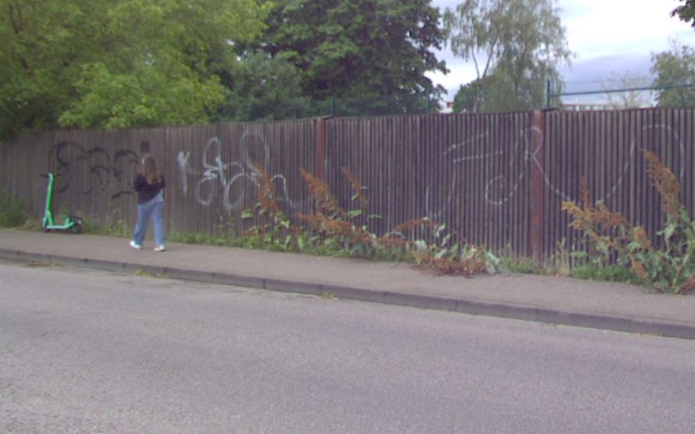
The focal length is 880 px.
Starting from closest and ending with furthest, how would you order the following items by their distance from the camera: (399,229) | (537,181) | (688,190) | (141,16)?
(688,190)
(537,181)
(399,229)
(141,16)

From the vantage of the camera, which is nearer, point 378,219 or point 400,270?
point 400,270

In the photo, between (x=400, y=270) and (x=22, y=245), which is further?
(x=22, y=245)

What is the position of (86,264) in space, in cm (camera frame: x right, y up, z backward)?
(-389, -67, -1404)

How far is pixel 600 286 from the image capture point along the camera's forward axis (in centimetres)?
999

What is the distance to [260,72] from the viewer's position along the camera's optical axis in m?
57.1

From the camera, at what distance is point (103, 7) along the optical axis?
19619 mm

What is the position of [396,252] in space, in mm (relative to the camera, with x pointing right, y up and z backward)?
(687, -462, -12102)

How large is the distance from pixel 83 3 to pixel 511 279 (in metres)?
12.2

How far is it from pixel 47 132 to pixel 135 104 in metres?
3.02

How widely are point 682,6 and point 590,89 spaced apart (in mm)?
4555

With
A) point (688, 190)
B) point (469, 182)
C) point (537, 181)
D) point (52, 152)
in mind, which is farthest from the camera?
point (52, 152)

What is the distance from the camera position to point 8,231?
1941 cm

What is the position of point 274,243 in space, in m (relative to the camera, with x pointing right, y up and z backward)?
(-1.10, -0.39, -14.14)

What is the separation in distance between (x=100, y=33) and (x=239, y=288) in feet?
29.1

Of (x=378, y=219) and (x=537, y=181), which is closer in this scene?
(x=537, y=181)

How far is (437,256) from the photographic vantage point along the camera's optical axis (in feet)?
39.2

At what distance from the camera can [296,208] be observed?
47.5ft

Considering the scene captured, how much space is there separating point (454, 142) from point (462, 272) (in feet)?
6.35

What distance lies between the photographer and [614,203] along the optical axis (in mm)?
10596

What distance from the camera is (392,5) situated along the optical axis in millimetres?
65302

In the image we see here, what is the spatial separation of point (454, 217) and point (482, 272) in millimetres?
1322

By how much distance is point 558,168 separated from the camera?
36.5 feet
